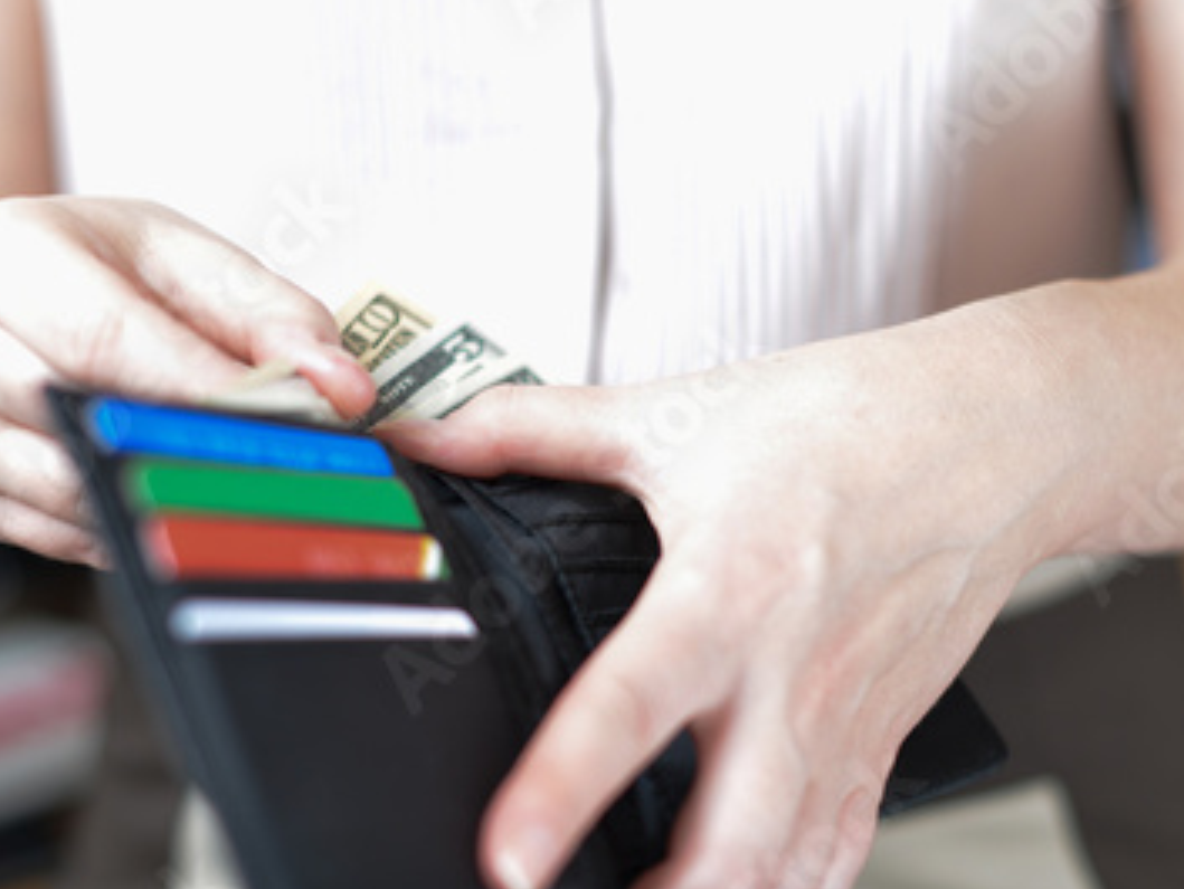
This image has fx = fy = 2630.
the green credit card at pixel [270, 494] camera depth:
666 mm
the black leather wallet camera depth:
680 mm
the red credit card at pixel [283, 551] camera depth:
663 mm
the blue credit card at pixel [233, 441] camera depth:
668 mm
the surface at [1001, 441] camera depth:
745 mm
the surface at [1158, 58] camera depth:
914 mm
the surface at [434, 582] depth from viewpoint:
708 mm
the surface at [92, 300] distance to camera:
689 mm
